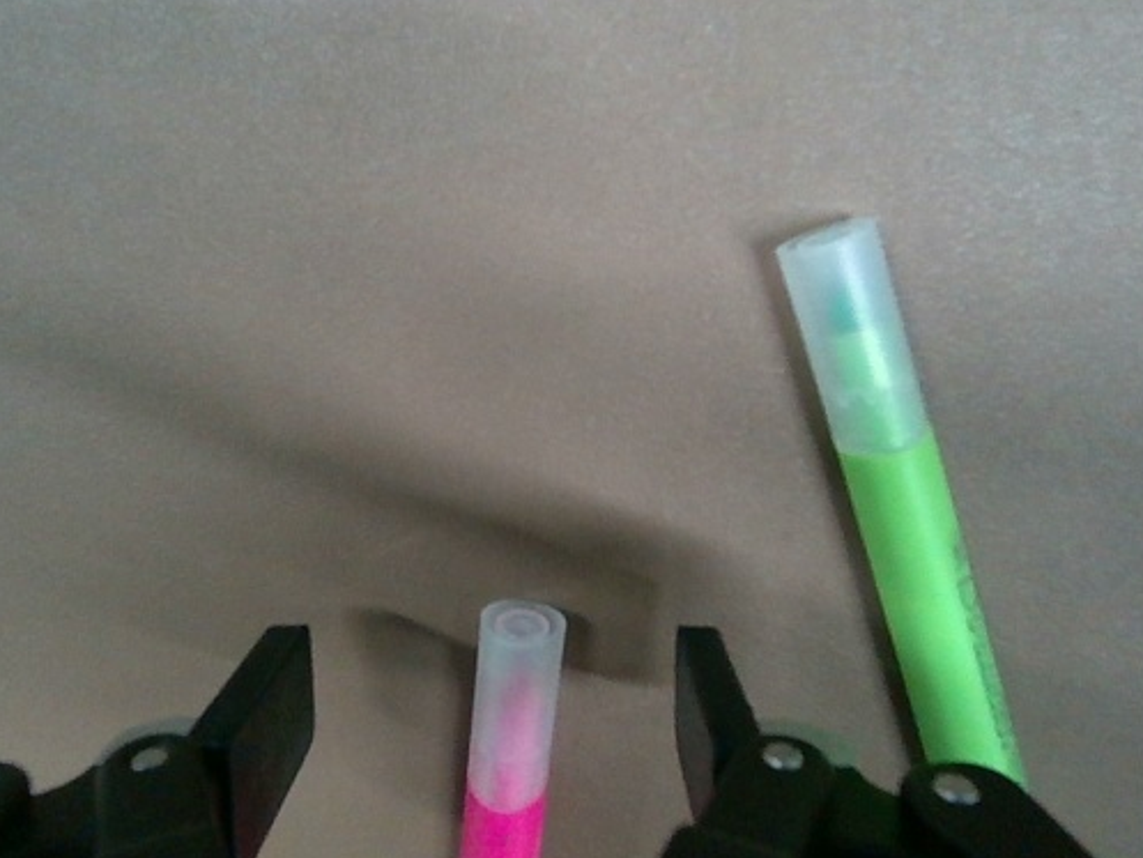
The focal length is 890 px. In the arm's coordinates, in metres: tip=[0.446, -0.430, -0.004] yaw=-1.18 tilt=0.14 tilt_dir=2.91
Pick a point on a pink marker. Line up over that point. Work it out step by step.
Pink marker: pixel (509, 771)
Spot straight below the gripper: (493, 703)
Error right in the image ≈ 0.004 m
Error up in the image ≈ -0.012 m
Image right, in the arm's axes = (cos(yaw), sin(yaw)) = (cos(-1.18), sin(-1.18)) = (0.381, -0.925)
Image up, in the arm's axes = (-sin(yaw), cos(yaw)) = (0.925, 0.381)
Move = error right · image right + error up · image up = 0.004 · (0.381, -0.925) + (-0.012) · (0.925, 0.381) = (-0.010, -0.008) m
Goal = tip + move = (0.446, -0.430) + (-0.010, -0.008) = (0.436, -0.438) m
Distance to move = √((-0.010)² + (-0.008)²) = 0.013 m
Lined up already (within 0.02 m)? 0.013 < 0.02, so yes
